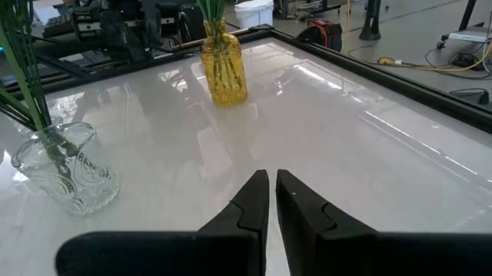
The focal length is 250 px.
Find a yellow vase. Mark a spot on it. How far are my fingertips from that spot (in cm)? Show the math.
Where the fingertips would meet: at (272, 181), depth: about 10.9 cm
Yellow vase: at (221, 48), depth: about 37.2 cm
Ahead = object depth - fingertip depth = 37.2 - 10.9 = 26.3 cm
Right of the fingertips: about -5.2 cm
Down from the fingertips: about -15.5 cm
Distance = sqrt(ahead^2 + right^2 + down^2) = sqrt(26.3^2 + (-5.2)^2 + (-15.5)^2) = 31.0 cm
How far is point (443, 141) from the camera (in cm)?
27.3
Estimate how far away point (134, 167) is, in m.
0.311
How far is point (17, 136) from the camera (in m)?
0.424
